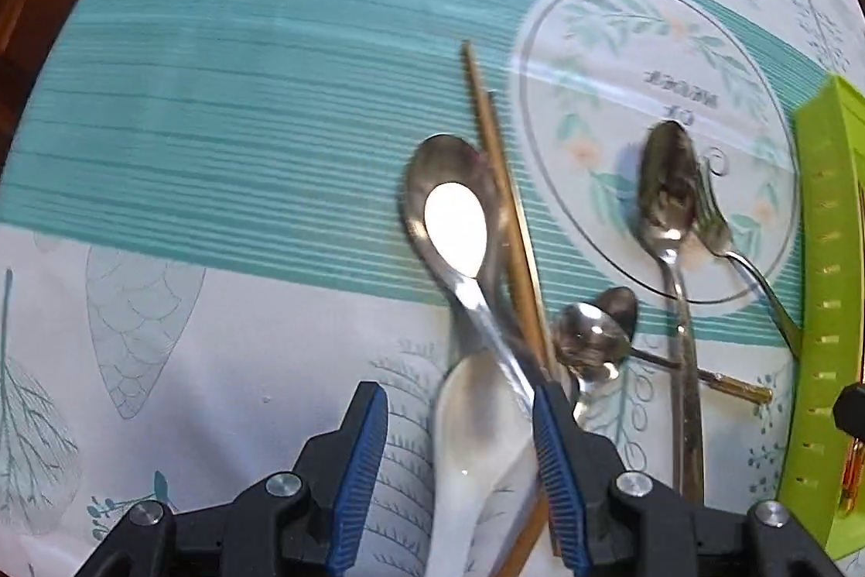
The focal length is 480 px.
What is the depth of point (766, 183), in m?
0.24
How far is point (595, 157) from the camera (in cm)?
21.5
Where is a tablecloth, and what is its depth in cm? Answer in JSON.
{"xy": [243, 104], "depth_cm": 18.1}
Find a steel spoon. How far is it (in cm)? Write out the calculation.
Pixel: (451, 227)
Edges: (428, 138), (505, 376)
Size in pixels = √((505 - 428)² + (376 - 138)²) = 250 px
Actual size ≈ 9.9 cm
Distance = focal length × actual size / size in pixels = 480 × 9.9 / 250 = 19.0 cm
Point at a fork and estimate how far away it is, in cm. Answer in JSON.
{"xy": [721, 235], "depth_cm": 22.5}
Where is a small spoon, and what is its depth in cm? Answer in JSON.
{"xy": [590, 331], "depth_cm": 19.2}
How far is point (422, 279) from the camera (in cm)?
18.8
